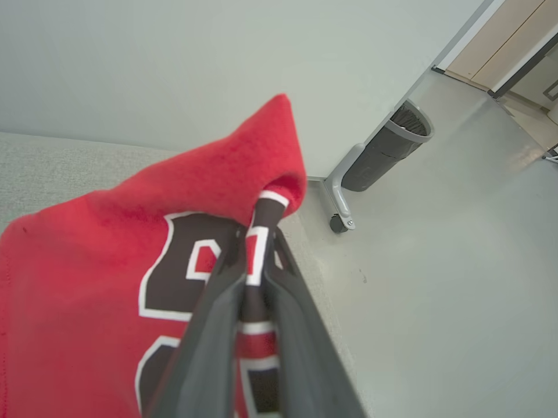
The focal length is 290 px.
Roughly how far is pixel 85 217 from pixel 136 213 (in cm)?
3.7

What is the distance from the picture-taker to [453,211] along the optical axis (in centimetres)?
145.4

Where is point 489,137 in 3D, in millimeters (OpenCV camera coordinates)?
(1687, -577, 2462)

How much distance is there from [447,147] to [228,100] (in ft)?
5.800

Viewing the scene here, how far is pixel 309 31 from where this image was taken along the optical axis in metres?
0.568

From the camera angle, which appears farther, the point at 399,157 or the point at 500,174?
the point at 500,174

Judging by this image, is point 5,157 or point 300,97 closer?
point 5,157

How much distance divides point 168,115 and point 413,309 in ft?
3.023

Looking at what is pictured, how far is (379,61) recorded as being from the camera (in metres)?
0.680

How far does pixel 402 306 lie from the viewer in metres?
0.950

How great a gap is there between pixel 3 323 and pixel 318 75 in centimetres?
67.7

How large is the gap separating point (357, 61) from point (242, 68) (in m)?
0.264

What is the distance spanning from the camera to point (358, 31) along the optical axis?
1.974 feet

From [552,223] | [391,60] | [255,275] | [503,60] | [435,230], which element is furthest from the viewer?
[503,60]

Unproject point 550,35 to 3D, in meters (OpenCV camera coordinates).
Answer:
(2.788, -1.782, 3.077)

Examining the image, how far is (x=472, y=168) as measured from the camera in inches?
74.67

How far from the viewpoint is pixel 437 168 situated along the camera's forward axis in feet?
5.539

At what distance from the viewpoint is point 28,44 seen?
41.7cm

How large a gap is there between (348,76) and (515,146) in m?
2.669

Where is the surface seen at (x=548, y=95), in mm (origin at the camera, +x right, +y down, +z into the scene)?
(3209, -1355, 3627)

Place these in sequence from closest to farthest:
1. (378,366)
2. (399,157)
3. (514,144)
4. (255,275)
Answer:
(255,275) < (378,366) < (399,157) < (514,144)

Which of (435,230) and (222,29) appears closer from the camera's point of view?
(222,29)

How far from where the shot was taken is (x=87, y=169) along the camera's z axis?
297 mm
